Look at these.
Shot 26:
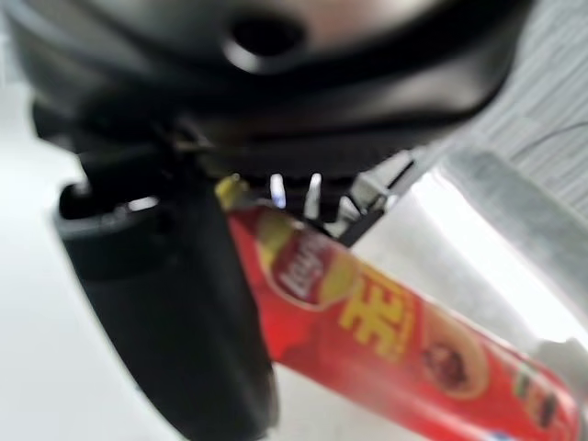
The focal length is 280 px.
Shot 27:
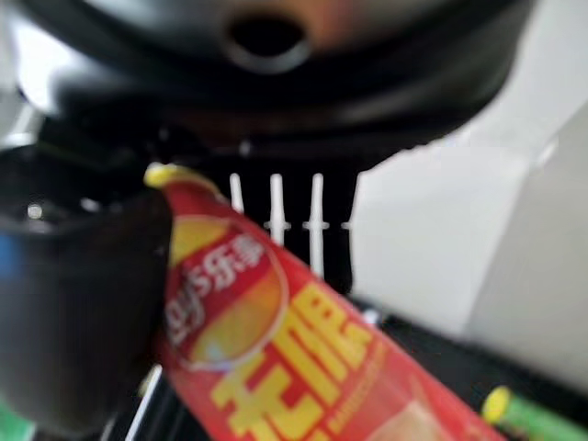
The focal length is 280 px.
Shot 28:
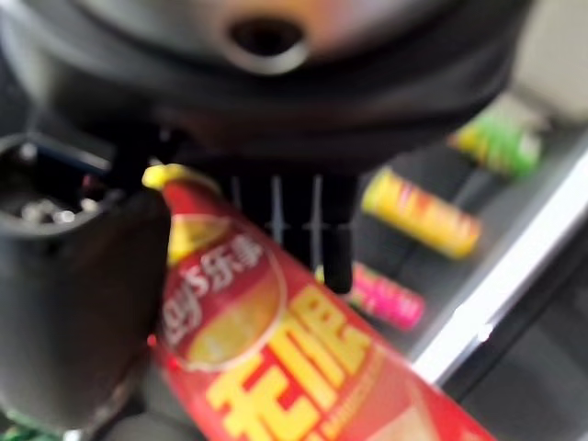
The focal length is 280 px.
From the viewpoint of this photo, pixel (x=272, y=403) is 7 cm away.
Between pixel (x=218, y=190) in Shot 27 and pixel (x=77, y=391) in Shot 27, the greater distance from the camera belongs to pixel (x=218, y=190) in Shot 27.
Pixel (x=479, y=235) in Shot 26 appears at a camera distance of 26 cm.
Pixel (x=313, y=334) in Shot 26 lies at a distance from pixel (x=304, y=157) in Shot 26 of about 8 cm.
